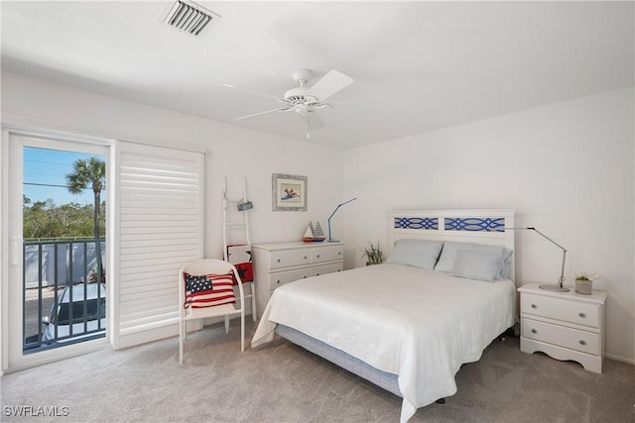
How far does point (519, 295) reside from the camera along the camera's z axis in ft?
10.8

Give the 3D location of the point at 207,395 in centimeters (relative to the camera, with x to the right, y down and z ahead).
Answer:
(-79, 133, 219)

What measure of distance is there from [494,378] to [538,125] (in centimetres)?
256

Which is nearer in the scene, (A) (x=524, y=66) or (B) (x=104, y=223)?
(A) (x=524, y=66)

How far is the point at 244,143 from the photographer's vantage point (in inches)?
156

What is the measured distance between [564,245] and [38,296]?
5058mm

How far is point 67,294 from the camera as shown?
296 cm

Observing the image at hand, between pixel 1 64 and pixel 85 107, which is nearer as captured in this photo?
pixel 1 64

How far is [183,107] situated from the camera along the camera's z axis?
3213 mm

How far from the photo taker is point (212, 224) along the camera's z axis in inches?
143

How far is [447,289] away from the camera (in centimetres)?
263

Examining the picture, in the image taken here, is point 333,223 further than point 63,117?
Yes

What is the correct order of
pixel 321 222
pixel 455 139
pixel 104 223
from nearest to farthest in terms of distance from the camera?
pixel 104 223 < pixel 455 139 < pixel 321 222

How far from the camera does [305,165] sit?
4.66 m

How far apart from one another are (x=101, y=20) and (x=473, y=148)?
3.72 m

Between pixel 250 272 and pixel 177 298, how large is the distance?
846 millimetres

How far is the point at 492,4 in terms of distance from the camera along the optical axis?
165 cm

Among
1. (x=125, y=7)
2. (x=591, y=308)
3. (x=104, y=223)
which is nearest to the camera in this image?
(x=125, y=7)

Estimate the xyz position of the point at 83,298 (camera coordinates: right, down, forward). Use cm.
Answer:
(-234, 88, 304)

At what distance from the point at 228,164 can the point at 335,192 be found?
1957 mm

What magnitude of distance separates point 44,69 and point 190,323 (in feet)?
8.86

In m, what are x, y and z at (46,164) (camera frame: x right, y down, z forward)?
(-2.48, -0.43, 2.77)

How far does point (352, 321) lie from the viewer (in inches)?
85.1
